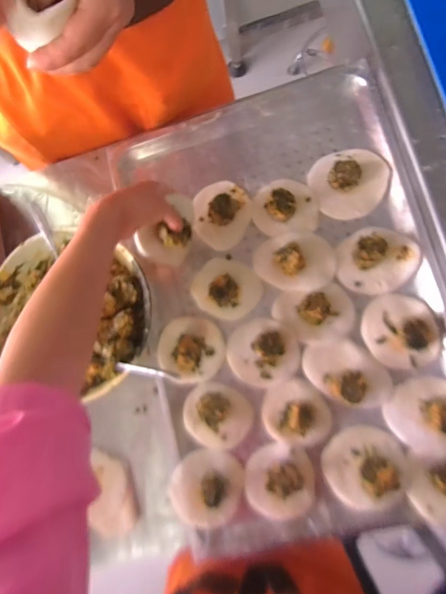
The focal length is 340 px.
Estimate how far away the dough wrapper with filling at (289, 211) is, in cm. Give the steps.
Edges: (252, 209), (318, 209)
Real size ≈ 8.9 cm
Apparent size = 318 - 252 = 66 px
Depth = focal length * real size / apparent size = 340 * 8.9 / 66 = 45.8 cm
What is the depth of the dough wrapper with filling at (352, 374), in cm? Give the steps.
Edges: (309, 345), (380, 406)
Real size ≈ 11.7 cm
Apparent size = sqrt((380 - 309)^2 + (406 - 345)^2) = 94 px
Depth = focal length * real size / apparent size = 340 * 11.7 / 94 = 42.3 cm
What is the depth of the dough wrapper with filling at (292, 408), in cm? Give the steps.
Edges: (261, 412), (331, 413)
Real size ≈ 8.9 cm
Apparent size = sqrt((331 - 261)^2 + (413 - 412)^2) = 70 px
Depth = focal length * real size / apparent size = 340 * 8.9 / 70 = 43.2 cm
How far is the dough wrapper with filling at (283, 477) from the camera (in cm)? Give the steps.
Edges: (278, 442), (278, 521)
Real size ≈ 9.7 cm
Apparent size = 521 - 442 = 79 px
Depth = focal length * real size / apparent size = 340 * 9.7 / 79 = 41.7 cm
